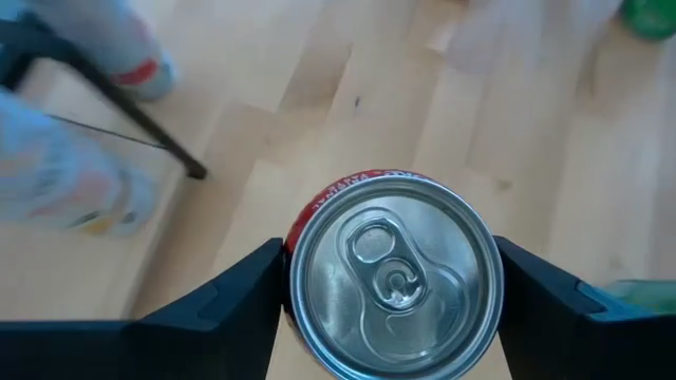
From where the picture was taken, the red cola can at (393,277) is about 8.6cm away.
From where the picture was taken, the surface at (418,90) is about 34.3cm away.
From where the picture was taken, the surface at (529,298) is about 6.8cm away.
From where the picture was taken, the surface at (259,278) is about 7.6cm away.
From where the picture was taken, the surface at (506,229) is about 31.3cm away.
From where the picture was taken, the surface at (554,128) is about 34.0cm away.
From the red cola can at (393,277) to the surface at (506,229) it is 26.7cm.
